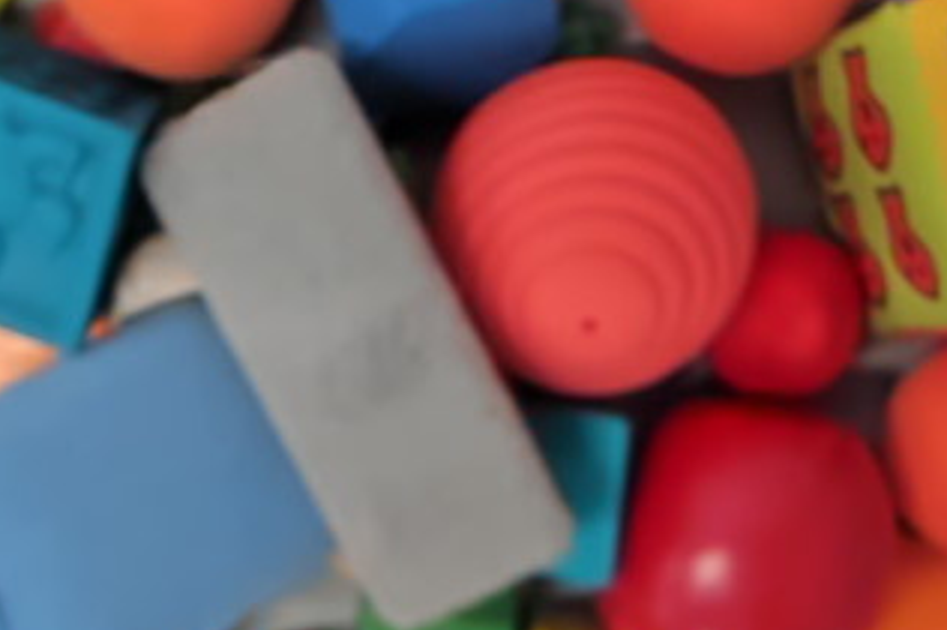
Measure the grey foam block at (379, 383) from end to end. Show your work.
Physical size ≈ 12.2 cm
Endpoints: (222, 93), (492, 591)
Size in pixels = √((492 - 222)² + (591 - 93)²) = 566 px
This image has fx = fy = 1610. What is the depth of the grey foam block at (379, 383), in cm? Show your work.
Depth = focal length · physical size / size in pixels = 1610 · 12.2 / 566 = 34.7 cm
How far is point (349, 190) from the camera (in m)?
0.342
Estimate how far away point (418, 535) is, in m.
0.357
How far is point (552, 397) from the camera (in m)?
0.404
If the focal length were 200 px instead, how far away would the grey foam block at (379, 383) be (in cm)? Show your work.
Depth = focal length · physical size / size in pixels = 200 · 12.2 / 566 = 4.3 cm
